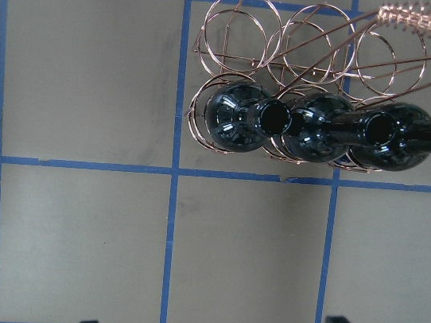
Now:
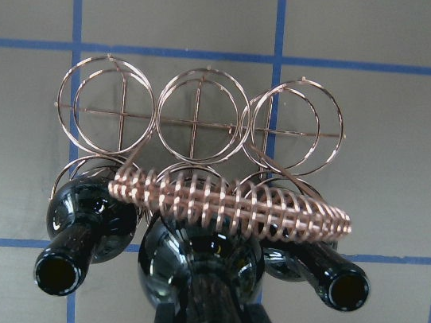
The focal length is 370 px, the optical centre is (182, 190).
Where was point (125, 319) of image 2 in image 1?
[217, 238]
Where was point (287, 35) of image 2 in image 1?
out of view
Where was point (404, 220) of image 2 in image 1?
out of view
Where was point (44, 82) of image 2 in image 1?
[158, 26]
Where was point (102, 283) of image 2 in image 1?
[198, 206]
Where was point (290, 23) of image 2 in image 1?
out of view
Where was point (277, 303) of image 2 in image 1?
[347, 226]
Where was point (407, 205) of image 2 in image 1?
out of view
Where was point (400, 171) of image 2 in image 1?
out of view
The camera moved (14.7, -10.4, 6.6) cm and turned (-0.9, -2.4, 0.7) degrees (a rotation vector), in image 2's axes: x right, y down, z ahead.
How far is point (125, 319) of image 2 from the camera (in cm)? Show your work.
Same point in image 1: (217, 238)
Lens distortion: small
With the camera's turn undone = (217, 238) rotated by (0.9, 2.4, -0.7) degrees = (233, 232)
Parallax in x = 233 − 125 = 108 px
Pixels from centre = 233 − 182 = 51 px
Depth = (focal length × move right − pixels from centre × move ahead) ÷ parallax = (370 × 14.7 − 51 × 6.6) ÷ 108 = (5439 − 336.6) ÷ 108 = 5102.4 ÷ 108 = 47.2 cm
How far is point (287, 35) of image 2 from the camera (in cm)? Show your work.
Same point in image 1: out of view, so can't triangulate
Depth by eye ≈ 43.2 cm
